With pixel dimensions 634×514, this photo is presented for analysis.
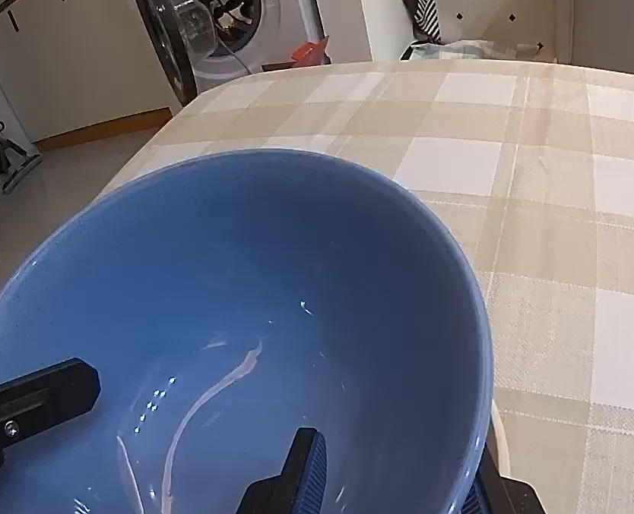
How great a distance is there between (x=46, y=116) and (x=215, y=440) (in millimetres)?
2403

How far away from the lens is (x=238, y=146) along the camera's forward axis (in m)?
0.46

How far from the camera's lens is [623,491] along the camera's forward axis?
151 millimetres

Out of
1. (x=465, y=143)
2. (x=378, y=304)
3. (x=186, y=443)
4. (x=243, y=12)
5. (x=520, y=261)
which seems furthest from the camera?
(x=243, y=12)

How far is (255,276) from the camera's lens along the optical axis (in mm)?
186

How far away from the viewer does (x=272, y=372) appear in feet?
0.59

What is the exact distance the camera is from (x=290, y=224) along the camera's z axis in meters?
0.17

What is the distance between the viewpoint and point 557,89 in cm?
41.2

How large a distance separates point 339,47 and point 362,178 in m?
1.25

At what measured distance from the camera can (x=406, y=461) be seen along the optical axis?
4.74 inches

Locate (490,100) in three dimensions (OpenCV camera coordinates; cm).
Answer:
(16.2, -15.8, 41.5)

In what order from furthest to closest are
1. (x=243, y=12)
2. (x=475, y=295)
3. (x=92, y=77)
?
(x=92, y=77), (x=243, y=12), (x=475, y=295)

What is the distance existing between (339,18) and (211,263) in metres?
1.21

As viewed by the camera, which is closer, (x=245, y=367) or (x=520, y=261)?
(x=245, y=367)

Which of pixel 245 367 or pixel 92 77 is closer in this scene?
pixel 245 367

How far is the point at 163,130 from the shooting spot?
568 mm

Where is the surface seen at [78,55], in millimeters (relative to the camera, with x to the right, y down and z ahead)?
(-1021, -873, 1649)

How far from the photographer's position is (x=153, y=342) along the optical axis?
0.18 m

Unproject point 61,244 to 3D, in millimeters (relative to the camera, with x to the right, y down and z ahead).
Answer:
(-100, -8, 162)

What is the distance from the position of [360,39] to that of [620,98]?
3.172ft

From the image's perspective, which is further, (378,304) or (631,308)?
(631,308)

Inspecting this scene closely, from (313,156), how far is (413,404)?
9.0cm

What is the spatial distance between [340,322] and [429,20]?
1701 millimetres
